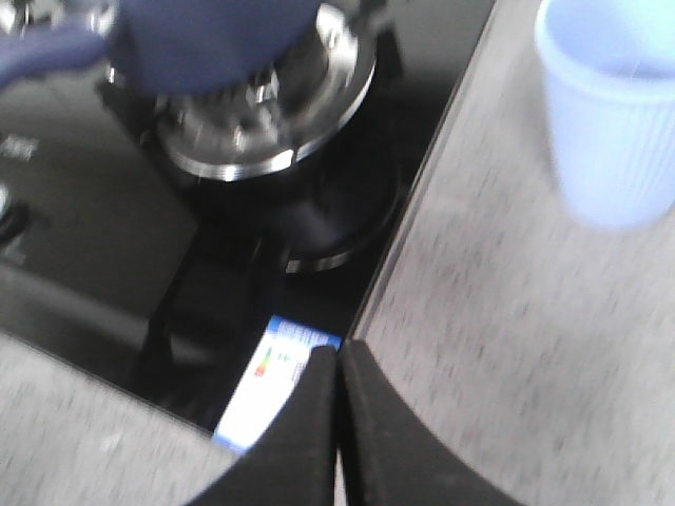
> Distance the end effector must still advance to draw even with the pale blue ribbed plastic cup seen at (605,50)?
161 mm.
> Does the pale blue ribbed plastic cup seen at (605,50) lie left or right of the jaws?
Right.
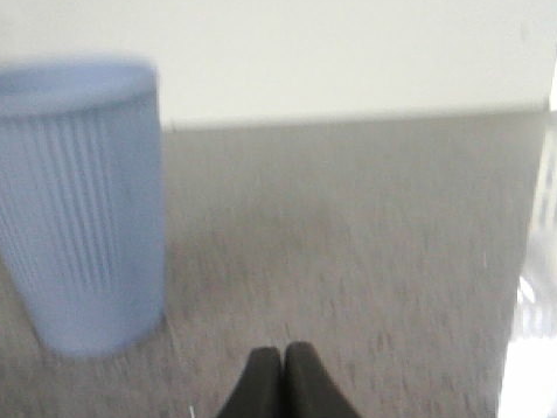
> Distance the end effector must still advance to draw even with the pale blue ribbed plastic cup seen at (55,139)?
96 mm.
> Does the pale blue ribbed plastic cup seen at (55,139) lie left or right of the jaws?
Left.
